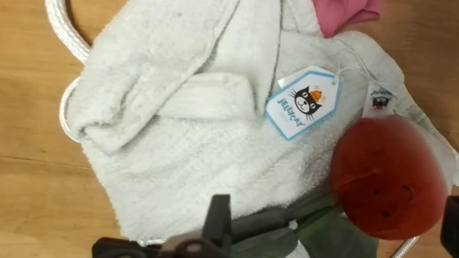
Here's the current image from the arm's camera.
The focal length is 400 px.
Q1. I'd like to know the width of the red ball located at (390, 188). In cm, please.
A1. Around 6.2 centimeters, I'd say.

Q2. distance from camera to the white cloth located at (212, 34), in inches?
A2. I'd say 9.8 inches.

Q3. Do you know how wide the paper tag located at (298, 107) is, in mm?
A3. The paper tag located at (298, 107): about 49 millimeters.

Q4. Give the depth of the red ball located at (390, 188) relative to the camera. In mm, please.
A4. Depth: 230 millimeters.

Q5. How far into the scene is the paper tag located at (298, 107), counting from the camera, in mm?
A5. The depth is 262 millimeters.

